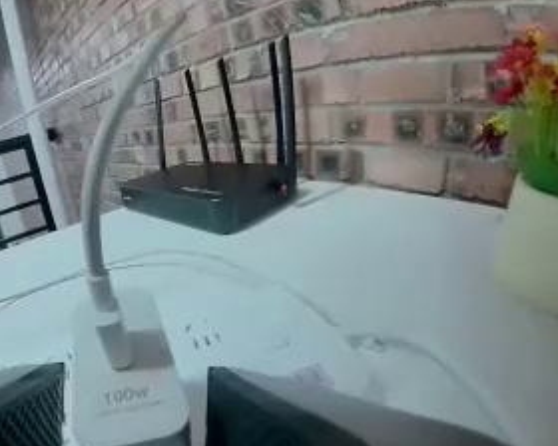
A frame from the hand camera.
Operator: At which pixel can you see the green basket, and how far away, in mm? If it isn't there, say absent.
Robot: absent
Operator: Point to a charger. If it isn't there, say absent.
Robot: (116, 355)
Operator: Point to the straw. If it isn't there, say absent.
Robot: absent
